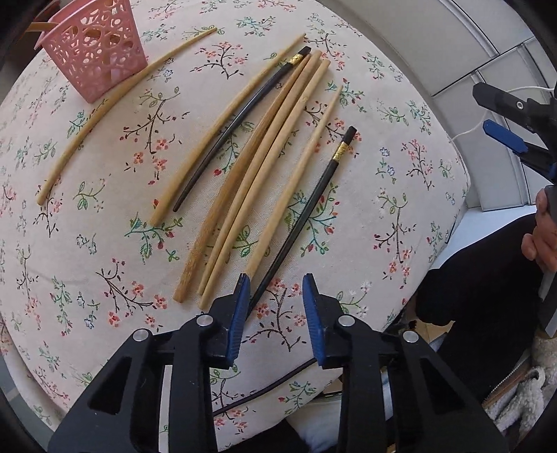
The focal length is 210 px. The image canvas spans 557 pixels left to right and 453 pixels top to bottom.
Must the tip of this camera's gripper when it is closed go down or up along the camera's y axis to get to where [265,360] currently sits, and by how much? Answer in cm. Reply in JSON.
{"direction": "down", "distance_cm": 6.3}

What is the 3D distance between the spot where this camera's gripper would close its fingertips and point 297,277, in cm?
2.1

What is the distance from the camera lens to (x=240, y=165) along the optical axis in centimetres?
14.0

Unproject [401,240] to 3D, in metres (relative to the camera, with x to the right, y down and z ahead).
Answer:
(0.110, 0.011, 0.170)

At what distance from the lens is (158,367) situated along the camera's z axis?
0.200 ft

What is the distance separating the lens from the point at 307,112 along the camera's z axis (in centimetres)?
15.7

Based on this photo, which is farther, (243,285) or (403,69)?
(403,69)

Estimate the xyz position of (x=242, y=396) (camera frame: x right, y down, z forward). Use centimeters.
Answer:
(-2.8, 13.4, 13.1)

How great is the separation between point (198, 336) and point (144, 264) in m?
0.085

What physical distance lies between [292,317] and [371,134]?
17.0 centimetres

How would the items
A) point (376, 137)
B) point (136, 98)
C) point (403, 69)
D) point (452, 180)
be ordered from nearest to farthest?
1. point (136, 98)
2. point (376, 137)
3. point (452, 180)
4. point (403, 69)

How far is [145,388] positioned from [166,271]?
0.298 ft

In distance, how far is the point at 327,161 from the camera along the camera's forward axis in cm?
15.8

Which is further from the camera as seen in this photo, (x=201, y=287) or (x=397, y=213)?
(x=397, y=213)

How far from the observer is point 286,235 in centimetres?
14.7

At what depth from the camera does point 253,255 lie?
0.454 ft

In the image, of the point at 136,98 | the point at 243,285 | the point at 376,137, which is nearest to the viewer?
the point at 243,285

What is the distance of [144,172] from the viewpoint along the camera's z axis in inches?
4.99

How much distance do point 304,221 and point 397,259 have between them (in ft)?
0.311

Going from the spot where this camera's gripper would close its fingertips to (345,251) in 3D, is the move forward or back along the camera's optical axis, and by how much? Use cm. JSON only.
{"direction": "forward", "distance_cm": 2.6}

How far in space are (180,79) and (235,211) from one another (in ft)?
0.414

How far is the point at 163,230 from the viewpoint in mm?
128

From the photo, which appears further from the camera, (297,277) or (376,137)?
(376,137)

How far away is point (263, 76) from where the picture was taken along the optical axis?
0.151 metres

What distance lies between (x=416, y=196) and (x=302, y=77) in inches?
6.08

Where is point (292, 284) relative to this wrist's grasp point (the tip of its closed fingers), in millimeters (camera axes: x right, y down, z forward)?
(10, 5, 15)

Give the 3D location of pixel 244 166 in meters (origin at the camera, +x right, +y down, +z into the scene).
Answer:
(-0.023, -0.042, 0.142)
